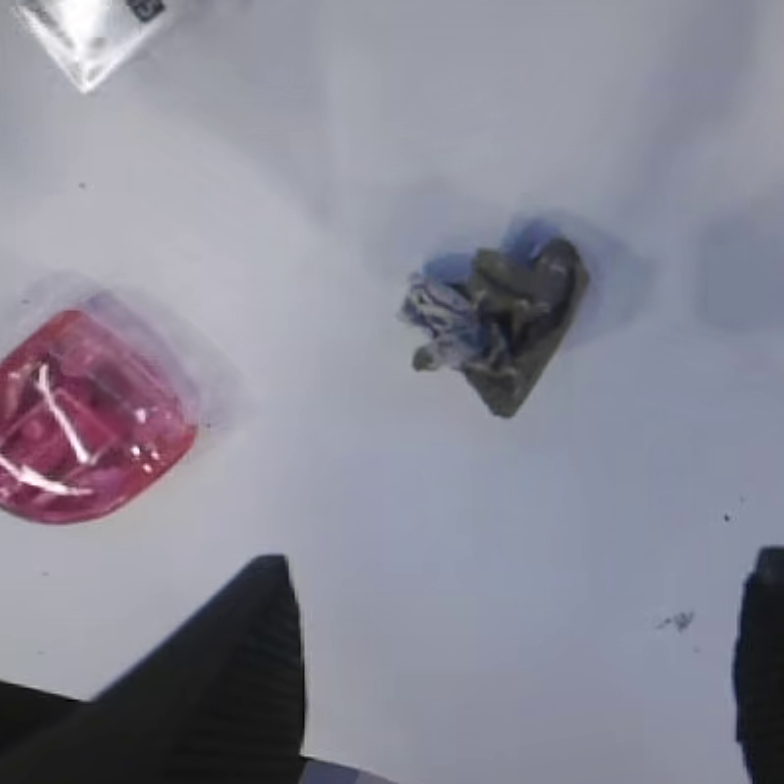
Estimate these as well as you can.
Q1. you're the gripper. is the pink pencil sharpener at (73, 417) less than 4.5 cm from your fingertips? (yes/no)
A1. no

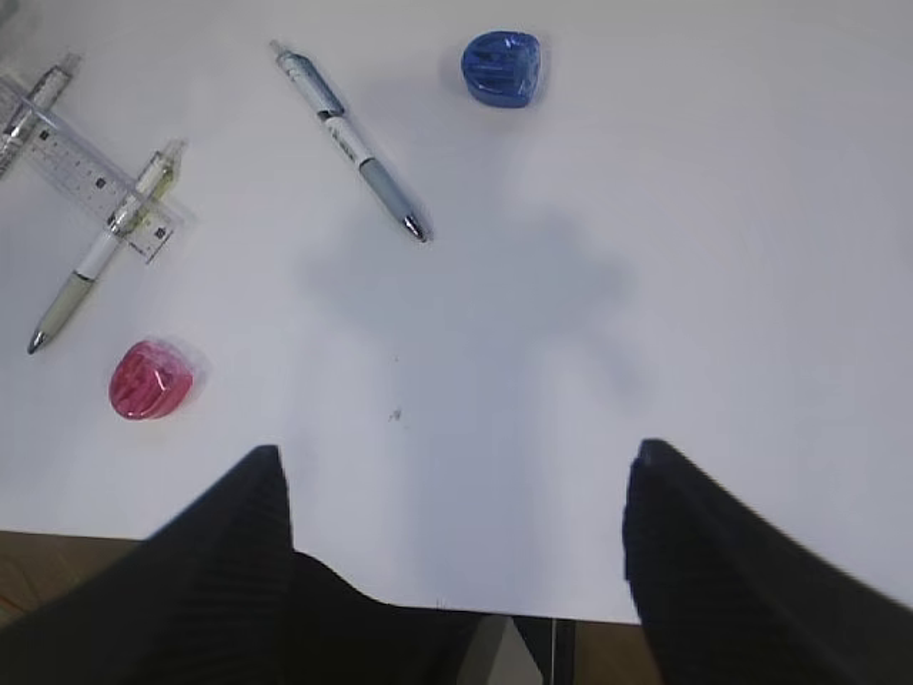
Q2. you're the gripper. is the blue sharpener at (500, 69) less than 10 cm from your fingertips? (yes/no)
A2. no

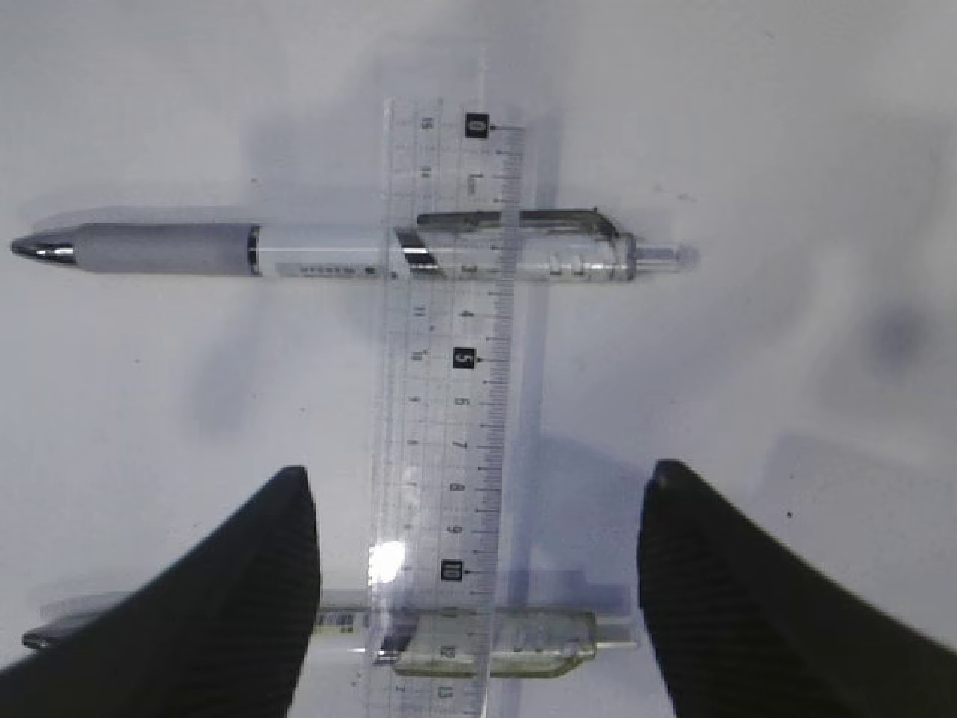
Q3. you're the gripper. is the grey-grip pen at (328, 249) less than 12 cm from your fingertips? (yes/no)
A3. yes

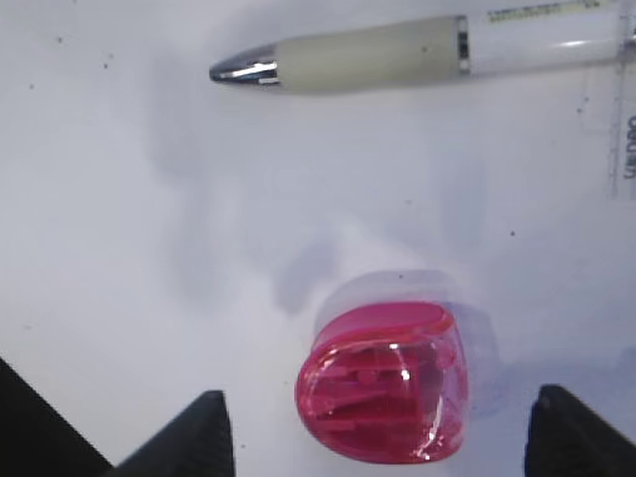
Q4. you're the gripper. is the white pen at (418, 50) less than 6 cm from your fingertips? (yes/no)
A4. no

